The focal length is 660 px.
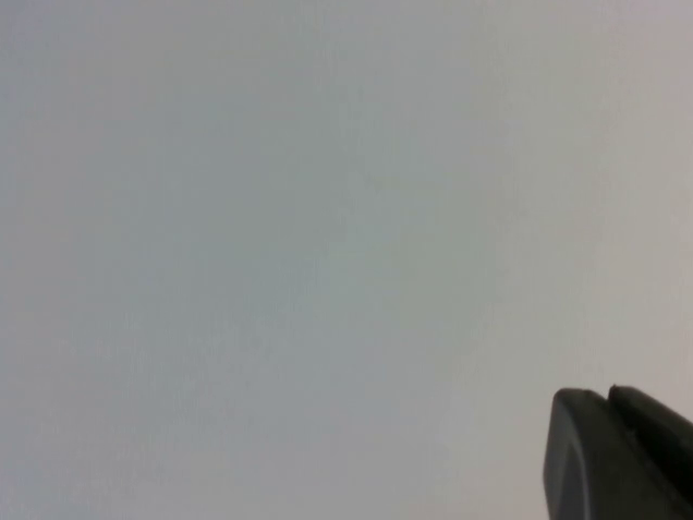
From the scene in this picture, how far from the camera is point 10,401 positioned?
0.519 meters

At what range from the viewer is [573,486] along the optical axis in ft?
0.329

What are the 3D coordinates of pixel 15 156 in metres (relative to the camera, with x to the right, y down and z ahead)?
(-0.242, -0.076, 0.492)

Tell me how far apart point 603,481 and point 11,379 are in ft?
1.730

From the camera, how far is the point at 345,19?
480 mm

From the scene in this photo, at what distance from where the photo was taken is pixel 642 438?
3.77 inches

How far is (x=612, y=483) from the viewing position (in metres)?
0.080

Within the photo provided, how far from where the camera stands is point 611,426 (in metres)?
0.095

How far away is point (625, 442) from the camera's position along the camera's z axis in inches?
3.58

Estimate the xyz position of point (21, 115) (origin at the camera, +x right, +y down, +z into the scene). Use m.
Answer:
(-0.236, -0.105, 0.487)

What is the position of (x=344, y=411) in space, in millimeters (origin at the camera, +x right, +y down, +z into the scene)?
(-1, 121, 529)

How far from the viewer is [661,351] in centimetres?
52.8

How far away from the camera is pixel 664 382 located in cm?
53.2
